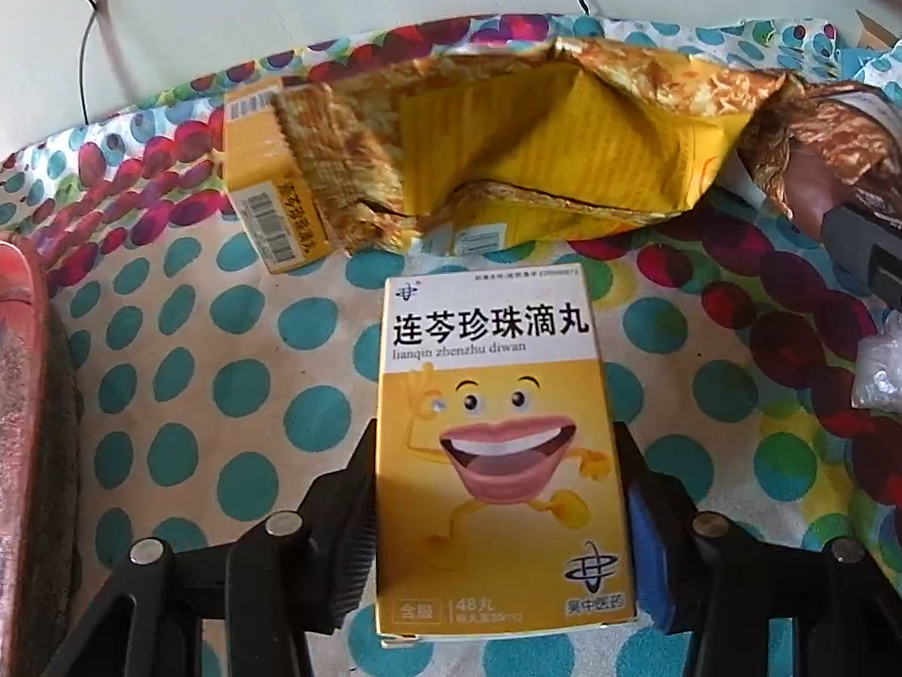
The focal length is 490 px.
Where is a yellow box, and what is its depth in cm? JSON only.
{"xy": [502, 523], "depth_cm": 8.8}
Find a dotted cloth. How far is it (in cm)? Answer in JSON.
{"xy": [226, 381], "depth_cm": 16.0}
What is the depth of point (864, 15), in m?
0.311
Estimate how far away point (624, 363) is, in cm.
16.2
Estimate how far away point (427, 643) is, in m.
0.109
